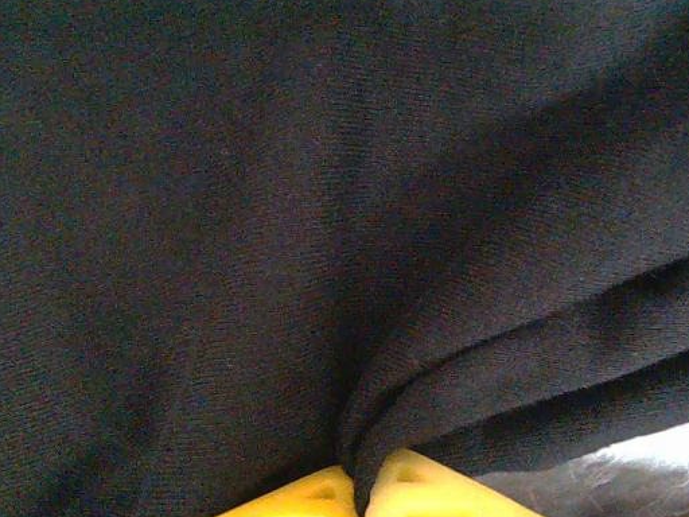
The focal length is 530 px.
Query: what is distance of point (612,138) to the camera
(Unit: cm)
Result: Its depth is about 8.3 centimetres.
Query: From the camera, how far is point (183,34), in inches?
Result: Maybe 3.4 inches.
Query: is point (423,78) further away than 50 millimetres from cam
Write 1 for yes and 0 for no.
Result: 1
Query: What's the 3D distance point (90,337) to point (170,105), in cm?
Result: Estimated: 4.2 centimetres.
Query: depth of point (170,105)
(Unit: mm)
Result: Depth: 88 millimetres.
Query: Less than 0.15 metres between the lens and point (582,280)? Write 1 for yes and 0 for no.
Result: 1
